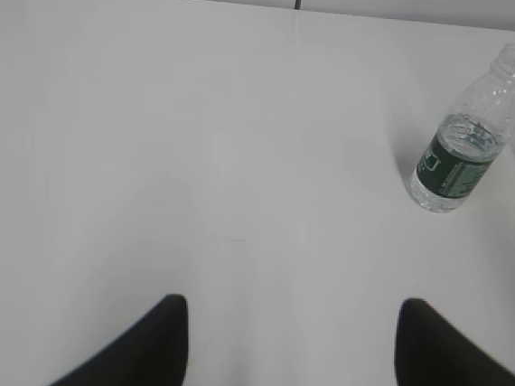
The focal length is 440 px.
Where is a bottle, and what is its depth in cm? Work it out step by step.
Position in the image: (461, 151)
Edges: (449, 110), (504, 146)
Size in pixels = sqrt((504 - 449)^2 + (146 - 110)^2) = 66 px
Physical size: about 5.2 cm
Distance = focal length * physical size / size in pixels = 440 * 5.2 / 66 = 34.7 cm
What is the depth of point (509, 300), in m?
0.382
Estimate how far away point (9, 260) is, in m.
0.354
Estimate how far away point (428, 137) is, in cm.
50.5
